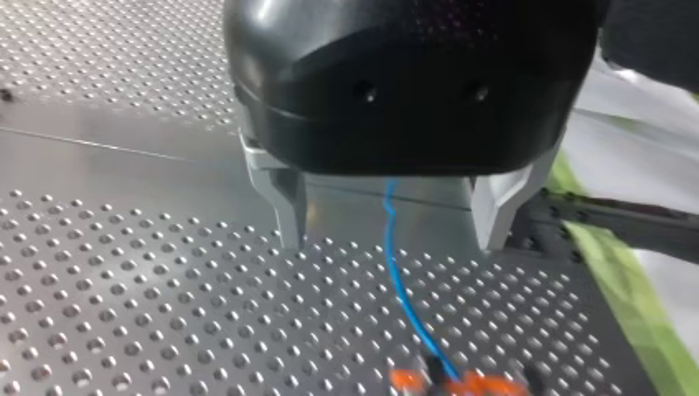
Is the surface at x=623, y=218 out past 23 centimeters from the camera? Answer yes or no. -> Yes
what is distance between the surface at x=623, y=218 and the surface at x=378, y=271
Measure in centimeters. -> About 29.9 centimeters
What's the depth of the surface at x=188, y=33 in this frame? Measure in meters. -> About 0.591 meters
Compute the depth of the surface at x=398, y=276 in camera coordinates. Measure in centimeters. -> About 37.5 centimeters
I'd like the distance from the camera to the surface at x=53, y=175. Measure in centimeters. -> About 37.0 centimeters
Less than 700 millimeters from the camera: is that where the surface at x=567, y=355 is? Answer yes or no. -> Yes
